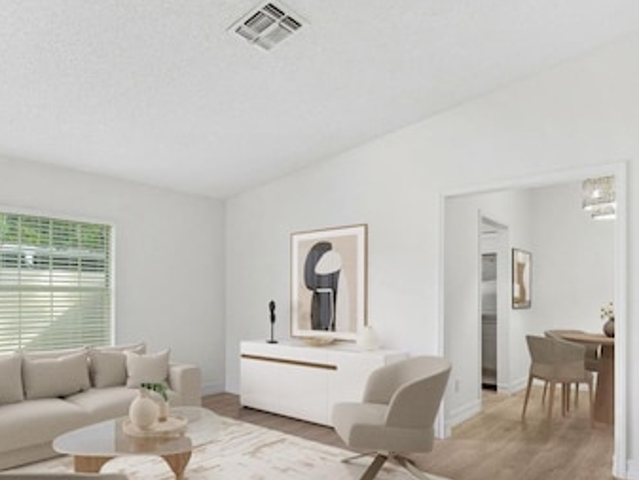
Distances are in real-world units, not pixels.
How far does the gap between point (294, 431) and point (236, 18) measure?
3365 millimetres

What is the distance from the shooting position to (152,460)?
3.29 m

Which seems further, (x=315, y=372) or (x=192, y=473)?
(x=315, y=372)

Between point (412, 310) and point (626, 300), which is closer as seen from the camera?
point (626, 300)

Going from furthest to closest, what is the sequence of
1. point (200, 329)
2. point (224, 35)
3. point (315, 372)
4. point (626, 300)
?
point (200, 329), point (315, 372), point (626, 300), point (224, 35)

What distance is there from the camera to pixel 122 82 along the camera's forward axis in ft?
10.8

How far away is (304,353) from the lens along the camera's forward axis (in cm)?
464

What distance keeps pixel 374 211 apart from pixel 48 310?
134 inches

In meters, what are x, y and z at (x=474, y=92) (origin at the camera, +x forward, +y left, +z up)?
(4.35, -1.23, 1.20)

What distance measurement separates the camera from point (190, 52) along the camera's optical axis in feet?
10.3

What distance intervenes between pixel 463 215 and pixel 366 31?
7.75 ft

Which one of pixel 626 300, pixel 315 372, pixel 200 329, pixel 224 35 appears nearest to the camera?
pixel 224 35

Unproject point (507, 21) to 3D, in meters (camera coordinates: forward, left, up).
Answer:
(3.42, -1.14, 1.36)

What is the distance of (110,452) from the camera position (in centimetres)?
223

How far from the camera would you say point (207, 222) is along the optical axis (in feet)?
19.7

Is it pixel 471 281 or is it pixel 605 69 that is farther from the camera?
pixel 471 281

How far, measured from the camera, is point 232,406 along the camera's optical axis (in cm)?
506

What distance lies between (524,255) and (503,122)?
11.0ft

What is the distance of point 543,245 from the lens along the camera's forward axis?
7400 mm

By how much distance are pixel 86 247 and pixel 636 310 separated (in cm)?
477

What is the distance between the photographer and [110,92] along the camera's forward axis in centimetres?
338

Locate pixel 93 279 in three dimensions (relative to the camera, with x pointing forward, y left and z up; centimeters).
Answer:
(469, 242, -42)

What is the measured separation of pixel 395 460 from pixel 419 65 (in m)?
2.84
